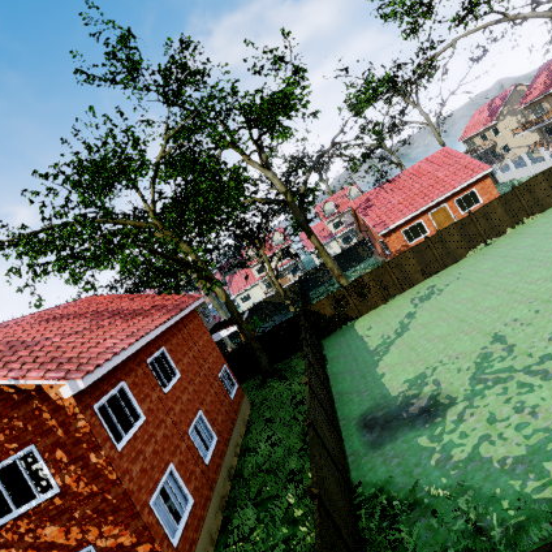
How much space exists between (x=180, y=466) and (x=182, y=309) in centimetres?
755

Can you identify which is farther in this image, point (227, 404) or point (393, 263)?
point (393, 263)

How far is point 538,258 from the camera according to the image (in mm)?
20531

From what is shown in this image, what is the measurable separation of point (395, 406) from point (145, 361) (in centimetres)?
917

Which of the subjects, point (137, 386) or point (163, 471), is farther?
point (137, 386)

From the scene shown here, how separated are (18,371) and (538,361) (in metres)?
14.8

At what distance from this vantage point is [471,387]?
13765mm

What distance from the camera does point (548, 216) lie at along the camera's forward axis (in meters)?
25.8

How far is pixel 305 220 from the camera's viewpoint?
35065 mm

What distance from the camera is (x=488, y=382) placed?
531 inches

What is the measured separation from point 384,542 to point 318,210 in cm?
6507

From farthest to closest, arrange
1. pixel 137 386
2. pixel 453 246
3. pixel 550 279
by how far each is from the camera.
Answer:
pixel 453 246, pixel 550 279, pixel 137 386

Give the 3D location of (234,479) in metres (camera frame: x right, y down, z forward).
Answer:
(-1.61, 7.91, 17.19)

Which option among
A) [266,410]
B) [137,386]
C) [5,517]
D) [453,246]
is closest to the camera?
[5,517]

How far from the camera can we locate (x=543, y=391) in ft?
38.3

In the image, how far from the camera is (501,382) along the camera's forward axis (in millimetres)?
13111

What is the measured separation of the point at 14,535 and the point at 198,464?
5603 mm

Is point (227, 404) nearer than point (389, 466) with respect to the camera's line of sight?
No

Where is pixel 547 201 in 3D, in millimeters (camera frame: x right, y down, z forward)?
(18051, -5045, 27237)

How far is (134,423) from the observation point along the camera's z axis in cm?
1309

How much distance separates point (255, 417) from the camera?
21.8 meters

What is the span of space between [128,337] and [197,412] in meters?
4.77

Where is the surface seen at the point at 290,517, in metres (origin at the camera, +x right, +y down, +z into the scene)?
(0.44, 7.02, 12.95)
